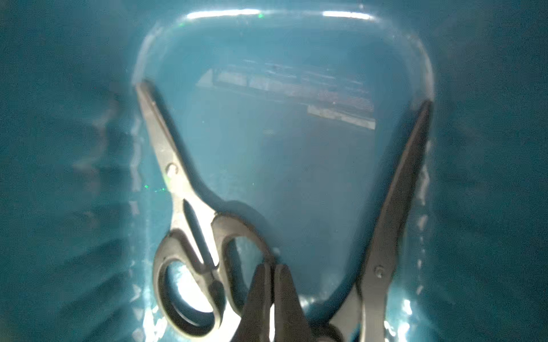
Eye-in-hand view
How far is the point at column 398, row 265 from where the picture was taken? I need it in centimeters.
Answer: Roughly 9.5 centimeters from the viewpoint.
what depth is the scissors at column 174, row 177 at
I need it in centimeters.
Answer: Somewhere near 10.1 centimeters.
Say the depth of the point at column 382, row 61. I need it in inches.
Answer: It's roughly 3.3 inches from the lens.
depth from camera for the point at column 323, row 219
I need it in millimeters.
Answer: 98 millimeters, roughly.
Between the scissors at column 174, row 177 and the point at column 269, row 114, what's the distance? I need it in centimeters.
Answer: Best guess: 5.8 centimeters.
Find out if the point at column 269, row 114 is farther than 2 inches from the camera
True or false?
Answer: true
